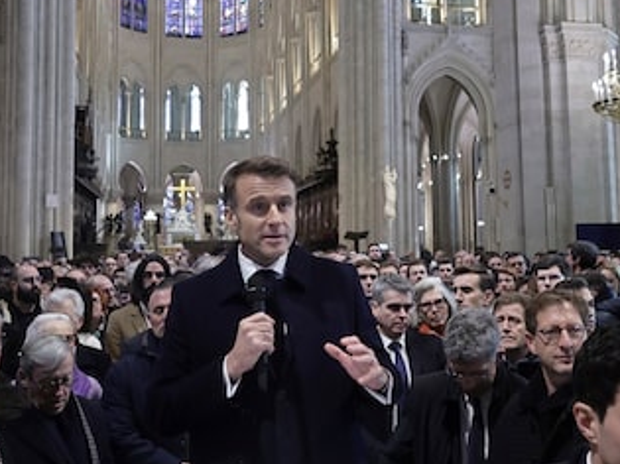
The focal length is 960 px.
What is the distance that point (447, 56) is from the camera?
24.1m

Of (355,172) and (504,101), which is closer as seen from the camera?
(504,101)

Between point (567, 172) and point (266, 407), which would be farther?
point (567, 172)

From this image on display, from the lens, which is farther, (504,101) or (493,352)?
(504,101)

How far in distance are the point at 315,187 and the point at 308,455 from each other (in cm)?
2610

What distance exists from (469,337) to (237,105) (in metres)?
44.4

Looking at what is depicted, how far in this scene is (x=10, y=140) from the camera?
19.8m

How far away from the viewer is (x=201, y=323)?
2.60 meters

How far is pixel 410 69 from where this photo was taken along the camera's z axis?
937 inches

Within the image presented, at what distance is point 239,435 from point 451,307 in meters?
3.31

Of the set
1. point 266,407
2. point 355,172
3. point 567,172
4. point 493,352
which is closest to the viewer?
point 266,407

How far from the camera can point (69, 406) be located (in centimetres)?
317

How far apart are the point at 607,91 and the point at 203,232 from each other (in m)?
27.7

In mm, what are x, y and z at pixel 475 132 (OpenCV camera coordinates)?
(5600, -3394, 32240)

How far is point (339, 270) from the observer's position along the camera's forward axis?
267cm

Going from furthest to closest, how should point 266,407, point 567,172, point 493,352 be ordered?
point 567,172 → point 493,352 → point 266,407

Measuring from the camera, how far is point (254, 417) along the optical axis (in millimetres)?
2510

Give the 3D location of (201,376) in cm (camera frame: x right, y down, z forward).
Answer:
(-27, 35, 244)

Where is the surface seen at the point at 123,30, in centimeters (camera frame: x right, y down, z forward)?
(-885, -957, 4471)

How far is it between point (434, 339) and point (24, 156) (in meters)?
15.8

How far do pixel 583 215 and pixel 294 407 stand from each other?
524 inches

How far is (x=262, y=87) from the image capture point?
43630 mm

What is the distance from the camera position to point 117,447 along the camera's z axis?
11.5 feet
